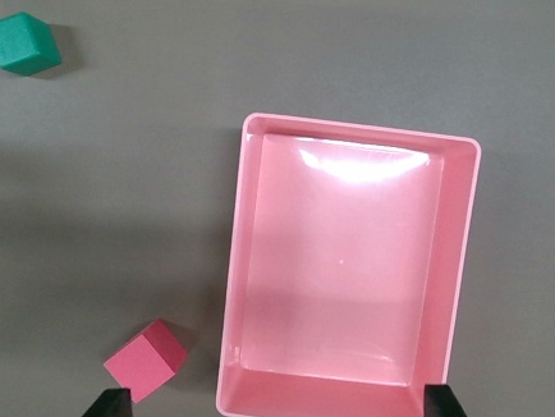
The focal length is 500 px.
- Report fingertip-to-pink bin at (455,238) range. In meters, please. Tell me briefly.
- 0.397 m.
